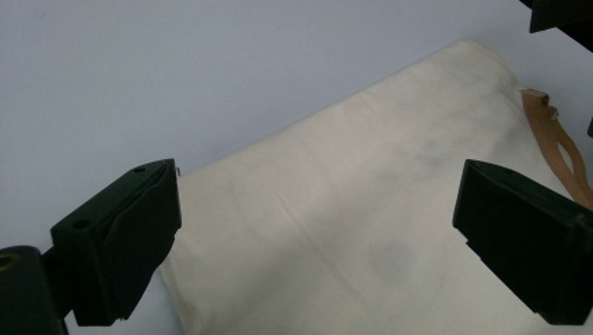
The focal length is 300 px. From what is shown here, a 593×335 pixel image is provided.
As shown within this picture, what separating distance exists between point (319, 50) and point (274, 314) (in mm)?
172

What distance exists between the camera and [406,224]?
0.542 feet

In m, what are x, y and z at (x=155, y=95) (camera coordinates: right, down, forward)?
(-0.075, -0.039, 0.163)

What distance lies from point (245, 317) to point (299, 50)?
168 millimetres

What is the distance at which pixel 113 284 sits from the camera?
0.196 feet

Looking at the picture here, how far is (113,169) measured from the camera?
5.49 inches

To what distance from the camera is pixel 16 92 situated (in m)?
0.145

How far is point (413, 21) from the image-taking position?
268 mm

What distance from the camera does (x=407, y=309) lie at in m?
0.143

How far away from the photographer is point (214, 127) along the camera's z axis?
16.3 cm

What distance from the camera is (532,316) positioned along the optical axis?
6.22 inches

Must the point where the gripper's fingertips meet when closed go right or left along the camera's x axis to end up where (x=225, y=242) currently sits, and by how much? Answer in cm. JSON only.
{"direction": "left", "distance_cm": 4.2}

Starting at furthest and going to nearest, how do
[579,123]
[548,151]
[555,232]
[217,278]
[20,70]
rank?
[579,123] > [548,151] > [20,70] > [217,278] > [555,232]

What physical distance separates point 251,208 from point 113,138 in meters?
0.075

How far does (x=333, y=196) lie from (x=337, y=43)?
0.407 ft

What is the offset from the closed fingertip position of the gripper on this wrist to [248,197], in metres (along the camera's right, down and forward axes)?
(-0.034, 0.008, 0.037)

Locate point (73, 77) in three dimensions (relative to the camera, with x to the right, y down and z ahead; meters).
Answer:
(-0.115, -0.047, 0.156)

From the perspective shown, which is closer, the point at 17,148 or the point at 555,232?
the point at 555,232

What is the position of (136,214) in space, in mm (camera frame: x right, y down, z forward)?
(-37, 11, 70)

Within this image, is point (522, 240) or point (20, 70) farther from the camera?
point (20, 70)

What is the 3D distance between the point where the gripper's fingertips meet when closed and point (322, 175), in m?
0.054

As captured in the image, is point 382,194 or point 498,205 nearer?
point 498,205

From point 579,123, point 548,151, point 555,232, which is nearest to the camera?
point 555,232

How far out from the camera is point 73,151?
0.138 metres

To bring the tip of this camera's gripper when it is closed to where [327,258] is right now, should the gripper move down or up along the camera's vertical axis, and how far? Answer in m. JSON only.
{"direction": "down", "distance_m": 0.037}

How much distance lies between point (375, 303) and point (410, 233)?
0.142 feet

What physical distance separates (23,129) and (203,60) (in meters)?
0.095
